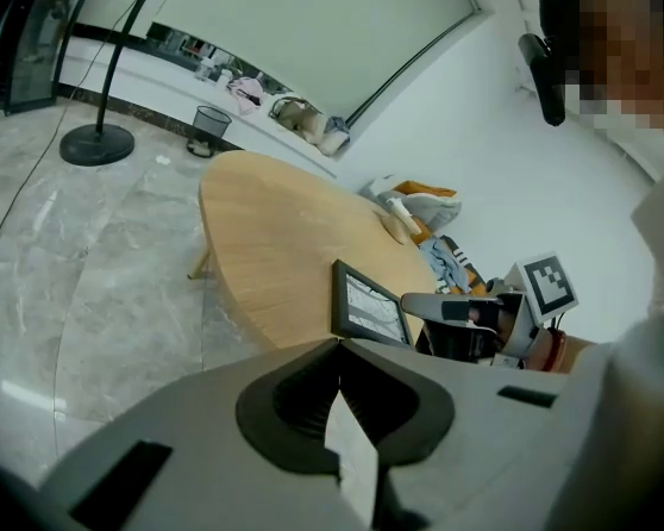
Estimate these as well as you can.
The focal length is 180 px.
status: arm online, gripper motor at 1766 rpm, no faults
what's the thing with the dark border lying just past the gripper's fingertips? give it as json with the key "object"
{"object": "black picture frame"}
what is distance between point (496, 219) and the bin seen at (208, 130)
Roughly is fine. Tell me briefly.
About 2.3m.
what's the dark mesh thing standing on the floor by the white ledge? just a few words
a small waste bin
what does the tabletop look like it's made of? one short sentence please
it looks like it's made of light-coloured wood.
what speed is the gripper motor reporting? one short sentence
the gripper motor is reporting 1766 rpm.
